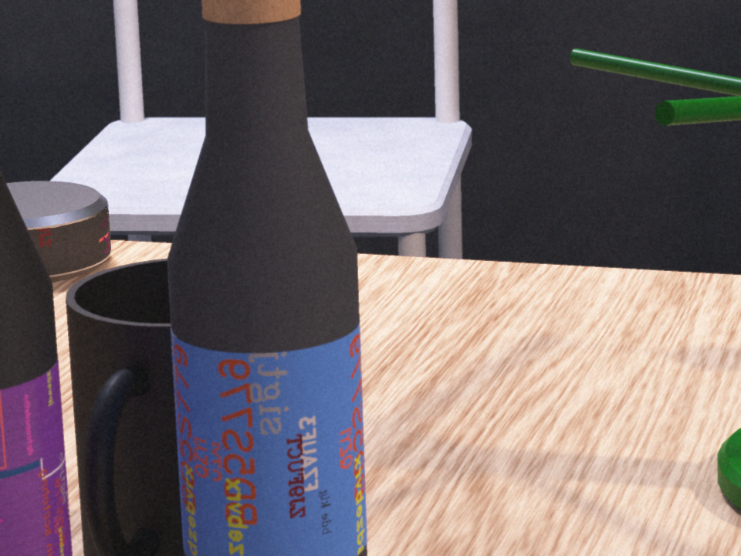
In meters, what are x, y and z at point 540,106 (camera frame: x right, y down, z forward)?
(0.252, -0.253, 3.441)

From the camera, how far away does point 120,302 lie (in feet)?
2.773

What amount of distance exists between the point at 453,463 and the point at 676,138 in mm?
2547

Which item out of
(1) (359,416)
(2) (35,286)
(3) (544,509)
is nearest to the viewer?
(2) (35,286)

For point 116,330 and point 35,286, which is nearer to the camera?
point 35,286

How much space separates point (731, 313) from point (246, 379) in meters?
0.446

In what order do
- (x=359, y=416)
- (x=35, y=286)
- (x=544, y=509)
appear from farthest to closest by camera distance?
(x=544, y=509) > (x=359, y=416) > (x=35, y=286)

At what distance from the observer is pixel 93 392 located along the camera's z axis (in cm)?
79.6

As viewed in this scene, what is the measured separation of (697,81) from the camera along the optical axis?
0.902 meters

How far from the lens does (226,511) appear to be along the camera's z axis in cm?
72.9

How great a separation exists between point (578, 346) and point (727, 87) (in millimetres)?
207

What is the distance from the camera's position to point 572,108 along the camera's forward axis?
3435 mm

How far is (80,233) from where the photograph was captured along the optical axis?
118.9 cm

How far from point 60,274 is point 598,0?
2287mm

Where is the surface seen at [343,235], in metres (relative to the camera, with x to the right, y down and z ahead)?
(-0.009, -0.013, 0.722)

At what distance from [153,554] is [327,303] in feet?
0.436

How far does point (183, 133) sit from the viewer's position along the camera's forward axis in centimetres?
271.7

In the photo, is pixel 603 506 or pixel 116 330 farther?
pixel 603 506

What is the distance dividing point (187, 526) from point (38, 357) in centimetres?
8.6

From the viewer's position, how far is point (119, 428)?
2.598ft

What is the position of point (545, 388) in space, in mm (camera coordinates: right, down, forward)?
(76, 48, 1013)

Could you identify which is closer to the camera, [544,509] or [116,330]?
[116,330]

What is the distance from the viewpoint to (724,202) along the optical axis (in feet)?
11.307
